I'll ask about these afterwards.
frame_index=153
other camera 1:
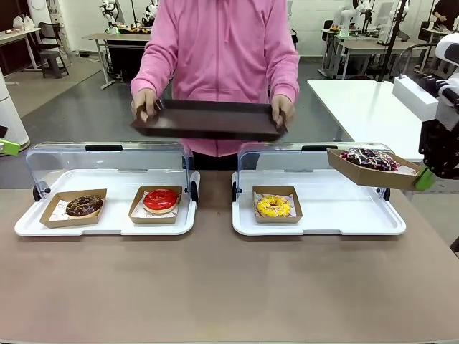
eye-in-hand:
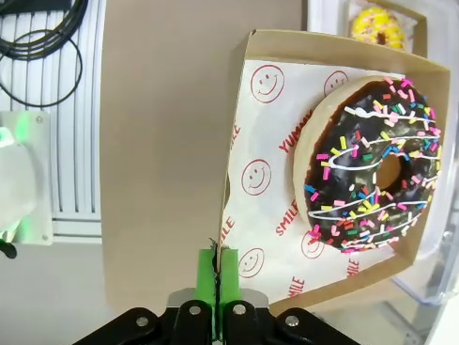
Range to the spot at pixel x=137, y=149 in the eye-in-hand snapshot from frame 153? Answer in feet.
1.4
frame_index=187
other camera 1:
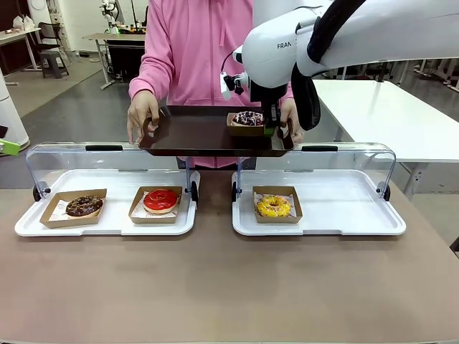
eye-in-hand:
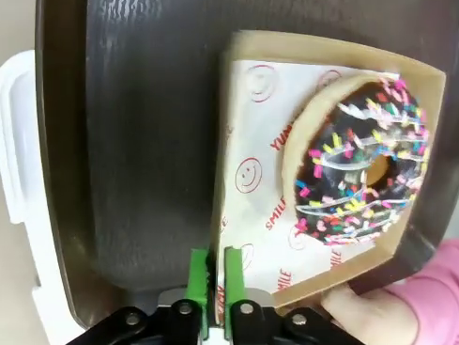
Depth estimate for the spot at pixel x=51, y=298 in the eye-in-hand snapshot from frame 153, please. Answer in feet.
4.6
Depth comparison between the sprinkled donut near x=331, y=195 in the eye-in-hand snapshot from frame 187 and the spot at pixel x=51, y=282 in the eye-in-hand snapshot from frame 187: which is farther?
spot at pixel x=51, y=282 in the eye-in-hand snapshot from frame 187
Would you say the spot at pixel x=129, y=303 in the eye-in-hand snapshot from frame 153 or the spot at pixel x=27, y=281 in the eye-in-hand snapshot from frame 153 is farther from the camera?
spot at pixel x=27, y=281 in the eye-in-hand snapshot from frame 153
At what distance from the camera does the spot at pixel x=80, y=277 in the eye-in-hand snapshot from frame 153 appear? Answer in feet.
4.6
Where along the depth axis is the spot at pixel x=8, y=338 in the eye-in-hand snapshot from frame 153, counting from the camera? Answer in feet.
4.6
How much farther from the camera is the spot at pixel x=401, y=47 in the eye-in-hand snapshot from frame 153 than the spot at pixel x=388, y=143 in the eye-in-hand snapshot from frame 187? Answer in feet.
0.9
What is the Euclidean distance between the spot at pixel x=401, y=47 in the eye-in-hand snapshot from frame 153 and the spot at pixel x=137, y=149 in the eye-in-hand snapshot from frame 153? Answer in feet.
1.3
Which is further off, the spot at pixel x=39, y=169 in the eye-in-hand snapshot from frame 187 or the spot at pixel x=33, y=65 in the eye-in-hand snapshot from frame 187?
spot at pixel x=39, y=169 in the eye-in-hand snapshot from frame 187
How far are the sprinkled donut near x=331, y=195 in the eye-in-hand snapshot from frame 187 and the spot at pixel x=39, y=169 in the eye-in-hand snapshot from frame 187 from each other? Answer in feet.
1.0
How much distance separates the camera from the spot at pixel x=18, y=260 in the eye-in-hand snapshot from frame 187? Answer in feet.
1.2
